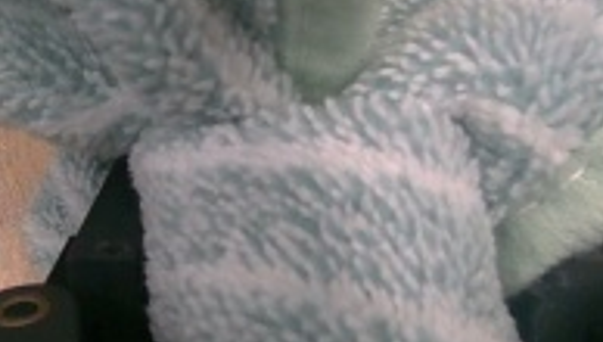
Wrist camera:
<question>Depth estimate for the surface at 349,122, please. A rough figure will do.</question>
<answer>7 centimeters.</answer>
<question>Calculate the distance from the surface at 368,45 to the surface at 529,125. A rough figure will do.</question>
<answer>2 centimeters.</answer>
<question>I want to know how far the surface at 418,222 is from the camera. A rough figure will do.</question>
<answer>7 centimeters.</answer>
<question>distance camera the surface at 337,38
A rough figure will do.</question>
<answer>7 centimeters.</answer>
<question>What distance is the surface at 529,125 from the camera at? A rough figure will do.</question>
<answer>7 centimeters.</answer>
<question>Estimate how far from the lens the surface at 383,234 is. A rough figure will do.</question>
<answer>7 centimeters.</answer>
<question>For this image, is the surface at 480,272 less than 13 centimeters away from the camera? (yes/no)</question>
<answer>Yes.</answer>
